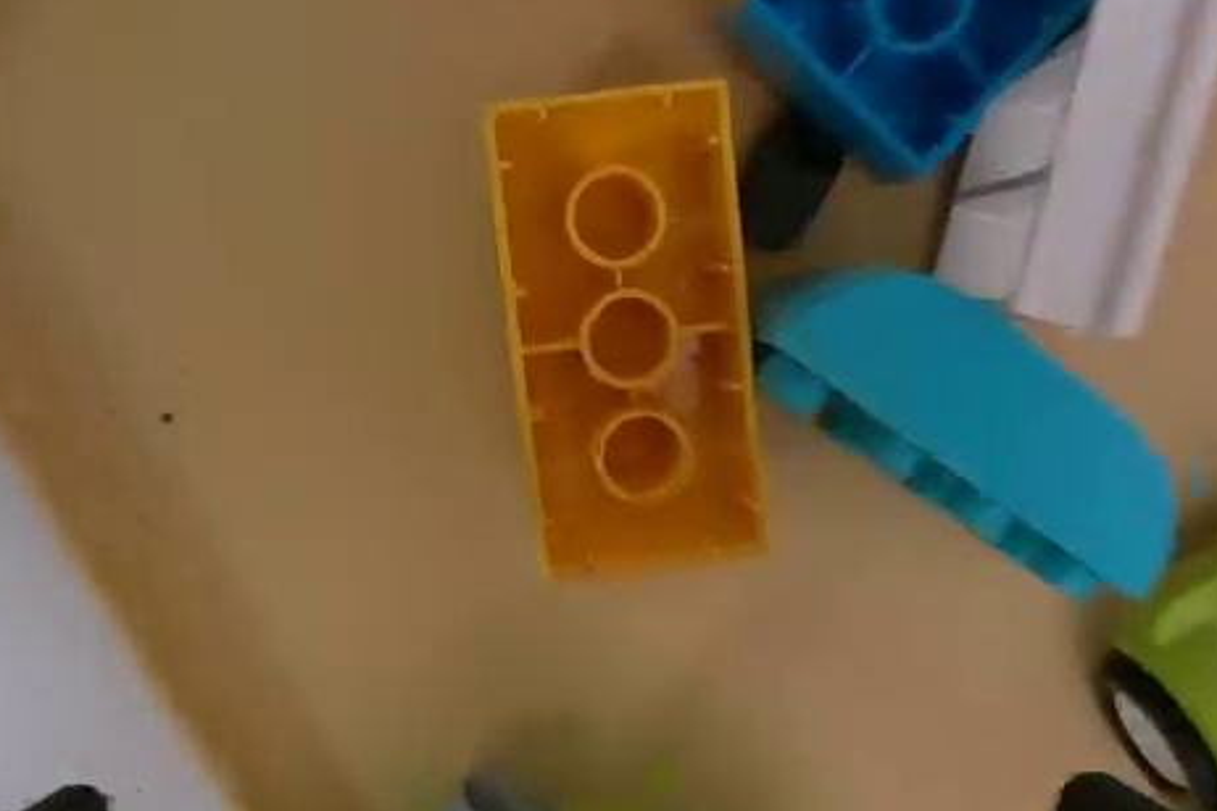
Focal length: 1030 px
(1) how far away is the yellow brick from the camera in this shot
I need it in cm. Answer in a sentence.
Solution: I'd say 14.8 centimetres.
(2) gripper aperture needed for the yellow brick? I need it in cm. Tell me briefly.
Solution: About 3.4 centimetres, judging by the image.
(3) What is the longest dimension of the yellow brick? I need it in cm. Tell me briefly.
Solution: Around 6.7 centimetres long.
